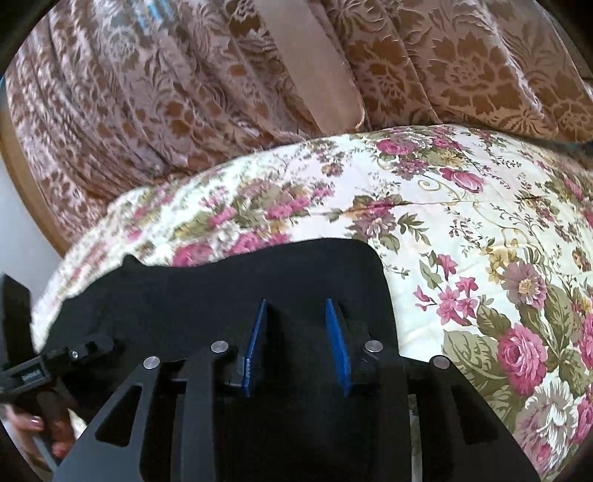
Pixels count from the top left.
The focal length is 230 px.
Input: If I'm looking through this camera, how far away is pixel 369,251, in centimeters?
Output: 14.6 cm
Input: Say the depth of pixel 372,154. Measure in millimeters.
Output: 328 mm
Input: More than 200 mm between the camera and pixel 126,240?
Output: yes
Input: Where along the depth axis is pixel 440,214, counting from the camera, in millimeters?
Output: 204 mm
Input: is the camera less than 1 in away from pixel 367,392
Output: no
